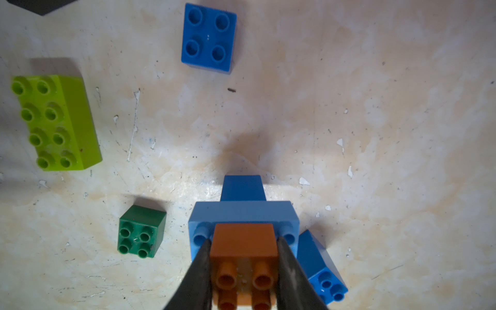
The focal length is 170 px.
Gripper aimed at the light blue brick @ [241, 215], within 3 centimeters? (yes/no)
Yes.
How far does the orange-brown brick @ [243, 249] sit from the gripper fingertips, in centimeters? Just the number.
1.7
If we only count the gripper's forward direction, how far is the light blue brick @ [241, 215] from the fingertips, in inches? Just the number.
0.5
